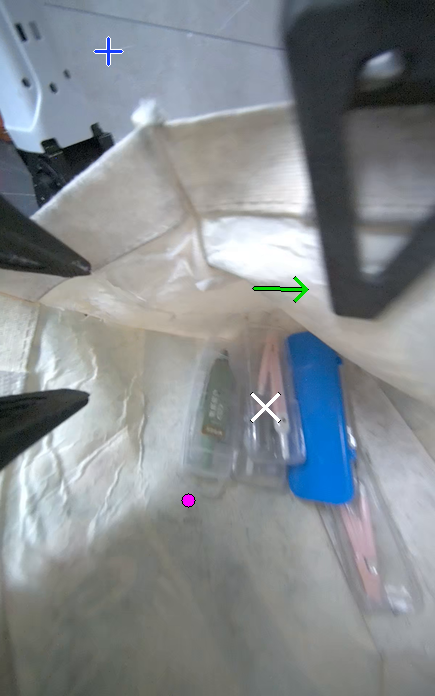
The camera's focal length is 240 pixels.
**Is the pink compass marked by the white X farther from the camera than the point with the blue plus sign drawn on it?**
no

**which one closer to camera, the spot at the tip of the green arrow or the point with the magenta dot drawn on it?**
the spot at the tip of the green arrow

